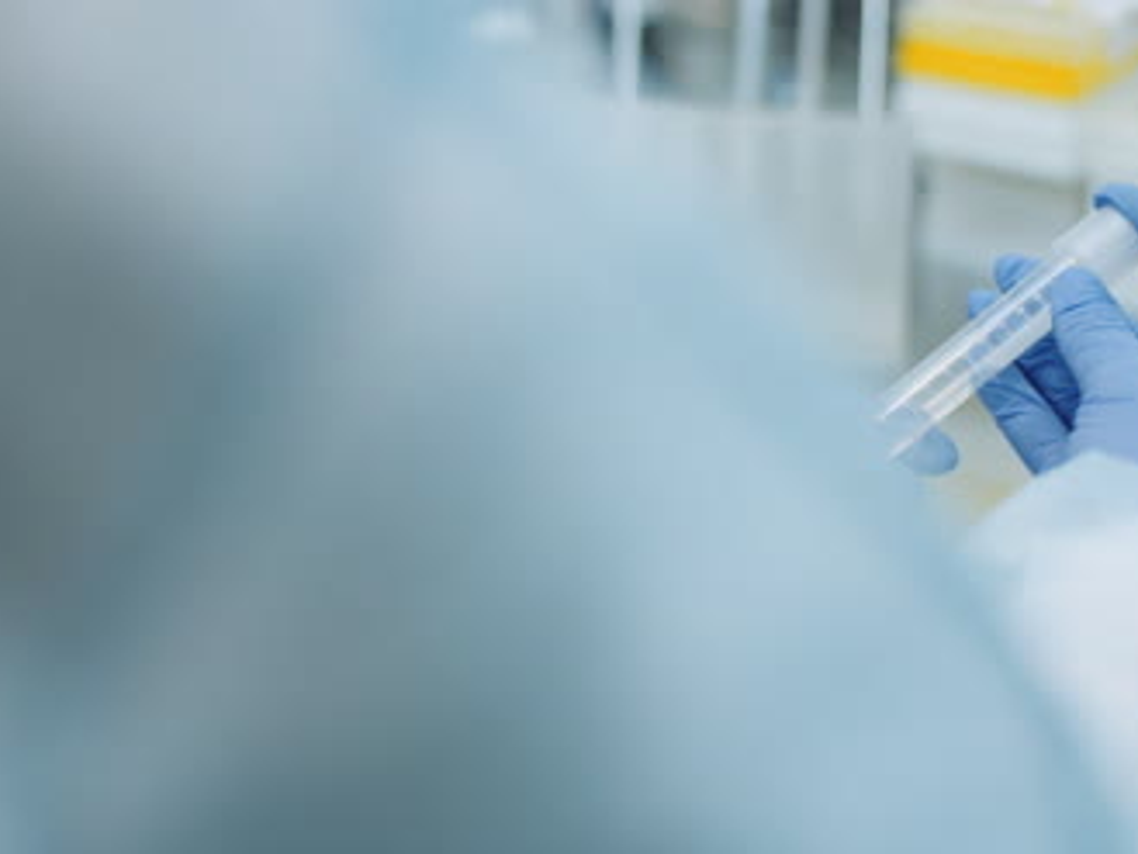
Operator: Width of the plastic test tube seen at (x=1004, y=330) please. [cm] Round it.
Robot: Around 2 cm.
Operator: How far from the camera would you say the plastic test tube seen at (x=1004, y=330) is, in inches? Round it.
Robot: Around 48 in.
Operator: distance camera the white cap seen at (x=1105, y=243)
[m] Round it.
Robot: Around 1.26 m.
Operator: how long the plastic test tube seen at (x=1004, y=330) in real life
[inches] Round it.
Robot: Around 5 in.
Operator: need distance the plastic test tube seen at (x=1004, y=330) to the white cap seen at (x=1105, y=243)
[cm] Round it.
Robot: Around 7 cm.
